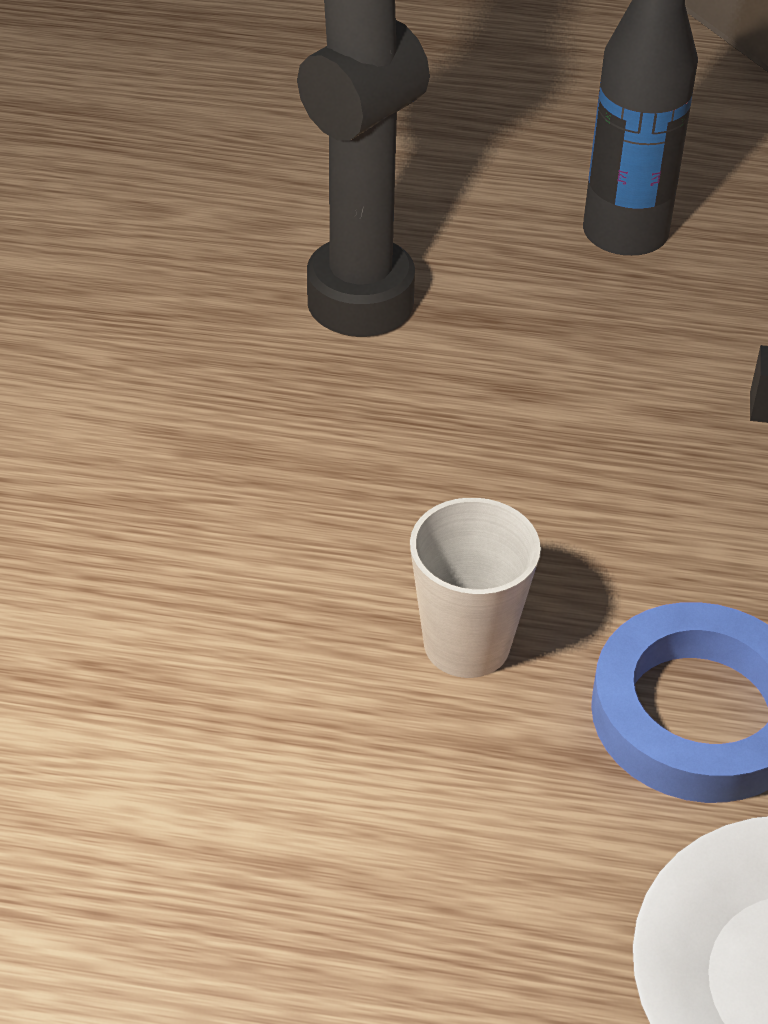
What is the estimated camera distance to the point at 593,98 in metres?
1.385

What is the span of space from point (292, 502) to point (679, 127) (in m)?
0.360

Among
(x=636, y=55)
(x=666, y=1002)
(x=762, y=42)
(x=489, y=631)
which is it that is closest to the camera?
(x=666, y=1002)

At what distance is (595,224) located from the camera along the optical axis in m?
1.252

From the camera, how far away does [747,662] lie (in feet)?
3.273

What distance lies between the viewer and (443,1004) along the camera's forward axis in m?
0.867

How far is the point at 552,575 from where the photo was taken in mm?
1054

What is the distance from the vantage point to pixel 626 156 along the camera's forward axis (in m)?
1.199

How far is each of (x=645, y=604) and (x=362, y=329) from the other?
274 mm

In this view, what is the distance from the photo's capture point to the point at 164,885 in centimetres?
90.8

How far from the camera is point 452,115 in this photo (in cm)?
136.6

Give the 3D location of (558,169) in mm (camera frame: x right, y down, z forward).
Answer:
(125, -246, 1322)

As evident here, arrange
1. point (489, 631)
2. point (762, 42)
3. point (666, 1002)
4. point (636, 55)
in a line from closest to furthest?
point (666, 1002) → point (489, 631) → point (636, 55) → point (762, 42)

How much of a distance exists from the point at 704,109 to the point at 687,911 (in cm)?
70.1

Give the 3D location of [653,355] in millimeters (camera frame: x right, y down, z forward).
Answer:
(174, -101, 1186)

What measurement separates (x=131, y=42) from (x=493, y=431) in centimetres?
50.2

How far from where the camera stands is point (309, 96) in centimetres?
108.4

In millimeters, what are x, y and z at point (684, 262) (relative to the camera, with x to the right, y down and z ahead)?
(204, -170, 1252)

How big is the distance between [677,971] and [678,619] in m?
0.208

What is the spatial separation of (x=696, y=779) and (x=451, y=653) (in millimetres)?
145

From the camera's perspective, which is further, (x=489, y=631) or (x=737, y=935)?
(x=489, y=631)

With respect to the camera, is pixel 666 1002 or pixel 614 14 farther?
pixel 614 14

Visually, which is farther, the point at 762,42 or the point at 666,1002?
the point at 762,42
